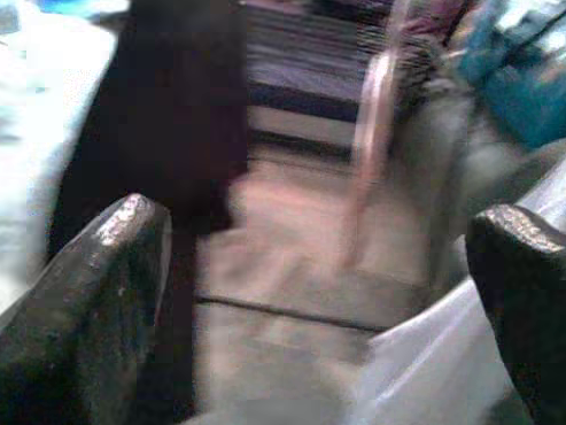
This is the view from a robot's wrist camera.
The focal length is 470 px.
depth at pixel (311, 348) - 96.1 cm.
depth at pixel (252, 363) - 91.5 cm.
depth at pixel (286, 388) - 88.7 cm.
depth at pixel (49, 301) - 6.3 cm.
